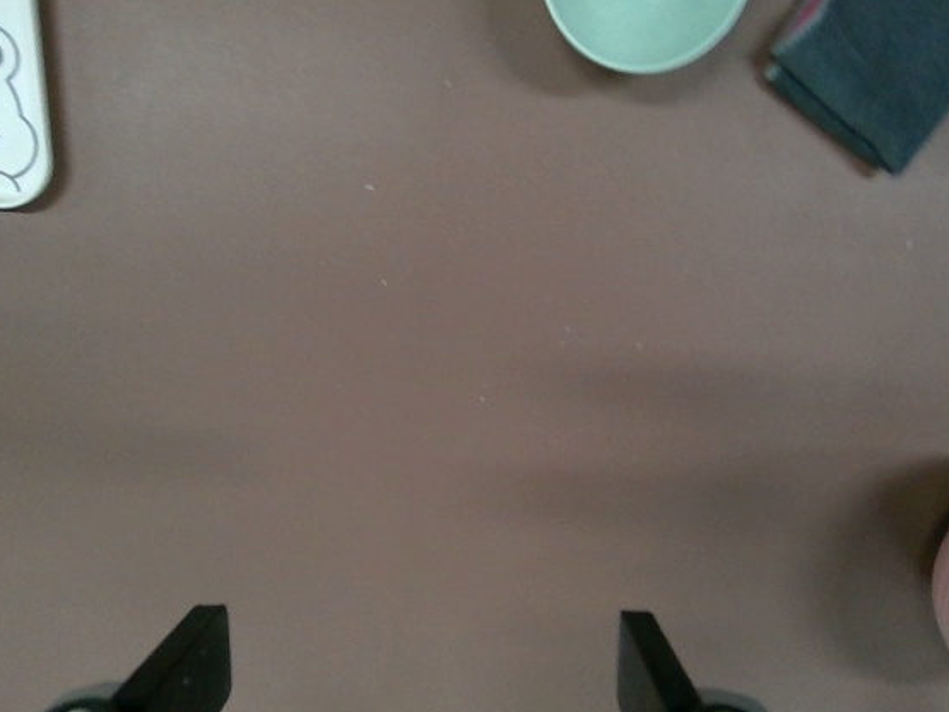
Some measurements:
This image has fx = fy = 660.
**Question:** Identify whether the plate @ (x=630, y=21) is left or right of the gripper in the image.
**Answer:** right

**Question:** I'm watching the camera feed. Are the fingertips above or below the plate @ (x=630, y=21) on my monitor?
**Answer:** below

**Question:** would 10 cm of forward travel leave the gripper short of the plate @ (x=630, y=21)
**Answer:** yes

